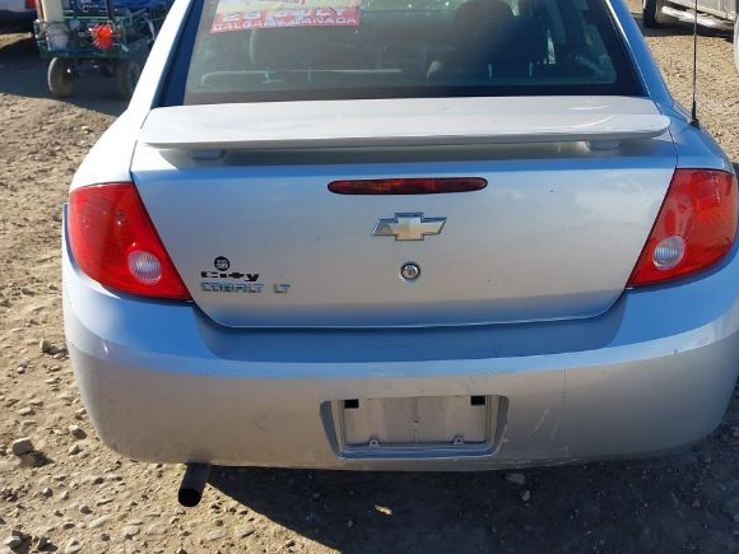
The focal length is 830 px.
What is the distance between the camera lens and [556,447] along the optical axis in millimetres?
2091

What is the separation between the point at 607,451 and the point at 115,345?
126 centimetres

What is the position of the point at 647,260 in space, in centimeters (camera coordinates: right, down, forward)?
(69, -4, 202)

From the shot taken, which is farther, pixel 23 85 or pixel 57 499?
pixel 23 85

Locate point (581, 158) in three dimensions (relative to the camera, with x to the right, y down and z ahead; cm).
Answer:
(52, -29, 197)

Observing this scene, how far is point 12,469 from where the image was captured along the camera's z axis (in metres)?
2.80

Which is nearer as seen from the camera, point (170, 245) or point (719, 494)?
point (170, 245)

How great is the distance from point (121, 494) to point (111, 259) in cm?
96

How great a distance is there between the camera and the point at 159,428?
2.09 m

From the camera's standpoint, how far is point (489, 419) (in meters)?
2.05

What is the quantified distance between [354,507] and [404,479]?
0.21 metres

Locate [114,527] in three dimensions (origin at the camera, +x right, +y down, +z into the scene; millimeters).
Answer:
(-759, 745, 2545)

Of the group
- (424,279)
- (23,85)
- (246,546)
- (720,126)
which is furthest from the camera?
(23,85)

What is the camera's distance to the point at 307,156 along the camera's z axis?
201cm

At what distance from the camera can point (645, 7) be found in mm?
11428

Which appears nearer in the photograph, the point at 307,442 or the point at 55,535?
the point at 307,442

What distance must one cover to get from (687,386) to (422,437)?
67cm

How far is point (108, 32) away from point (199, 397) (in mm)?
5614

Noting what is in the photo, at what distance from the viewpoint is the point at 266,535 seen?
8.26 ft

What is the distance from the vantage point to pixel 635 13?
1315cm

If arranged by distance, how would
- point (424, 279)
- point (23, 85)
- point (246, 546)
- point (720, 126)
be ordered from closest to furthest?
point (424, 279) < point (246, 546) < point (720, 126) < point (23, 85)

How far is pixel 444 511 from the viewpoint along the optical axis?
2589 mm

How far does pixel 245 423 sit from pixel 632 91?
1422mm
